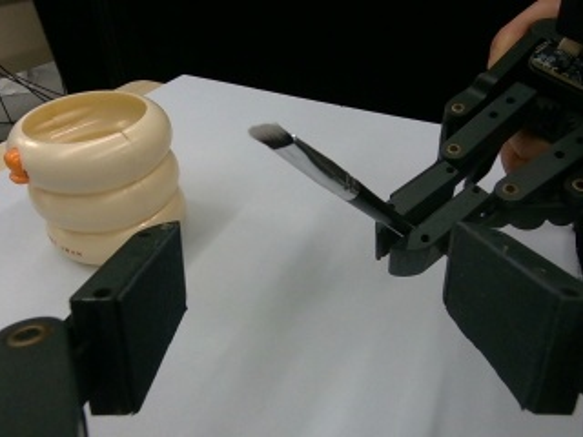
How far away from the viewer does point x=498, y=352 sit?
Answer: 3.2 inches
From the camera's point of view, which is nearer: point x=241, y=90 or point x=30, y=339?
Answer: point x=30, y=339
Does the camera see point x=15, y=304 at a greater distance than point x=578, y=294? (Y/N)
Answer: Y
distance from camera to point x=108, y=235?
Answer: 10.4 inches
